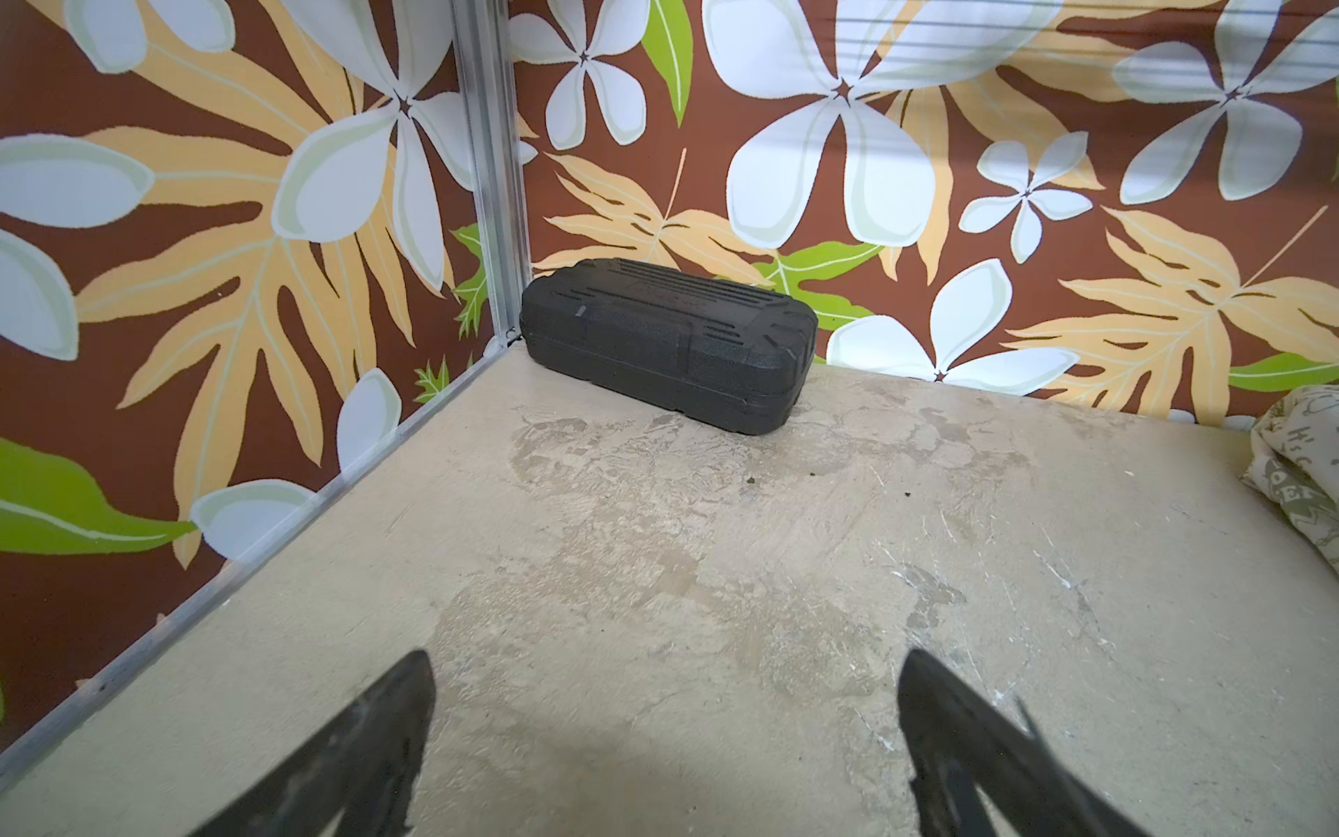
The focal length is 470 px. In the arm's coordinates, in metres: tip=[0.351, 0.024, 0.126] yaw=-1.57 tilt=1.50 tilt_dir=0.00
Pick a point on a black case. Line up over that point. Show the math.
Black case: pixel (704, 347)
Going straight down, the gripper lands: below the picture
Error right in the picture ≈ 0.030 m
Error up in the picture ≈ 0.258 m
Picture right, in the arm's axes = (cos(yaw), sin(yaw)) = (cos(-1.57), sin(-1.57)) = (0.001, -1.000)
Picture up, in the arm's axes = (-sin(yaw), cos(yaw)) = (1.000, 0.001)
Move = error right × picture right + error up × picture up = 0.030 × (0.001, -1.000) + 0.258 × (1.000, 0.001) = (0.258, -0.030) m
New position = tip + move = (0.351, 0.024) + (0.258, -0.030) = (0.609, -0.006) m
Length of the move = √(0.258² + (-0.030)²) = 0.260 m
Lined up already (within 0.02 m)? 0.260 ≥ 0.02, so no
